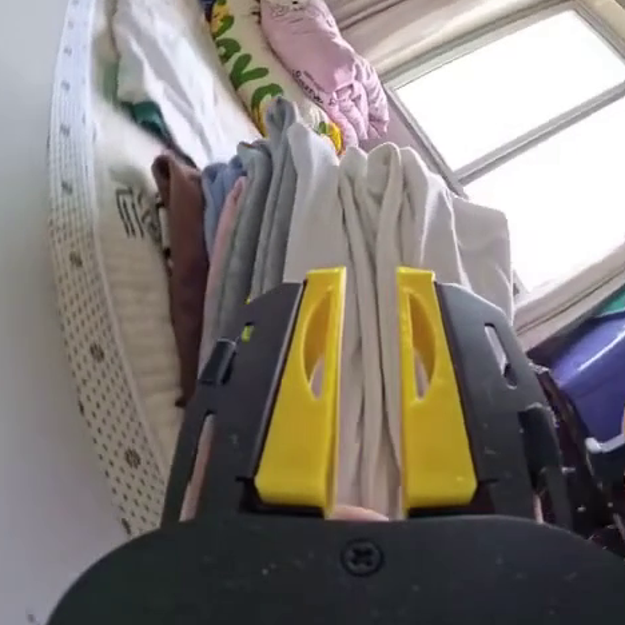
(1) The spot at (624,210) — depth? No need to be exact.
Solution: around 57 in
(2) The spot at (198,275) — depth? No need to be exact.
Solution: around 13 in
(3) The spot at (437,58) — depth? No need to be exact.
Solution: around 72 in
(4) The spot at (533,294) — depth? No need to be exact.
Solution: around 51 in
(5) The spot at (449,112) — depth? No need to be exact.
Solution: around 71 in
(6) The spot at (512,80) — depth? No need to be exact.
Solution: around 67 in
